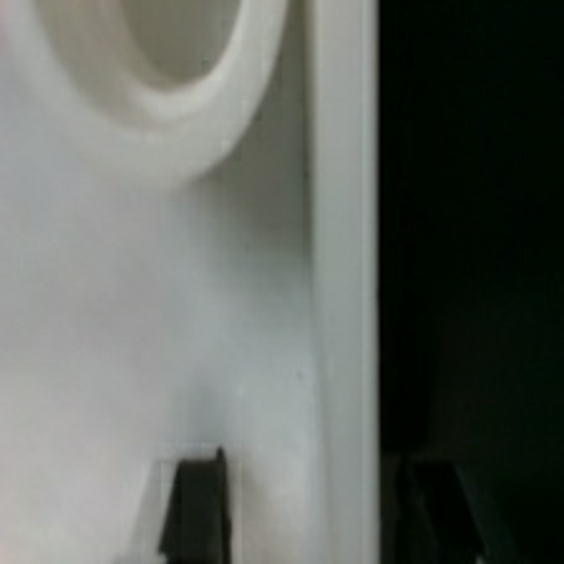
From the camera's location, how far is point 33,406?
84 mm

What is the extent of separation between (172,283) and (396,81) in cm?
5.0

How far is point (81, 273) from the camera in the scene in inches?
3.11

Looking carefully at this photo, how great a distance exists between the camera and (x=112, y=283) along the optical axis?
0.262ft

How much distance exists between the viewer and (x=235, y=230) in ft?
0.26

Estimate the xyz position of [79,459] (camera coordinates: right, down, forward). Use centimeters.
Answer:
(-4.5, 2.2, 8.7)

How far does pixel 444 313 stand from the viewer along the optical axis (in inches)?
3.44

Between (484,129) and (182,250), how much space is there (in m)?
0.06

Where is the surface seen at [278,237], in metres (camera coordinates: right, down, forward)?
(-0.002, -0.004, 0.080)

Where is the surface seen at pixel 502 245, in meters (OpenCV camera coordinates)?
(0.046, -0.004, 0.085)

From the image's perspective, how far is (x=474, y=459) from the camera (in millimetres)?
95

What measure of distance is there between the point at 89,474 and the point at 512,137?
98mm

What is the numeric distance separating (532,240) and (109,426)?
93 millimetres

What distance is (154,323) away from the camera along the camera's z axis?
3.22 inches

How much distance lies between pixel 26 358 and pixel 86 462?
0.68 inches

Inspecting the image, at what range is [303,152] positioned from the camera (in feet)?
0.25

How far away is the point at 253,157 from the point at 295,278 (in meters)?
0.02

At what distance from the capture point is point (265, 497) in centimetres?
9.0
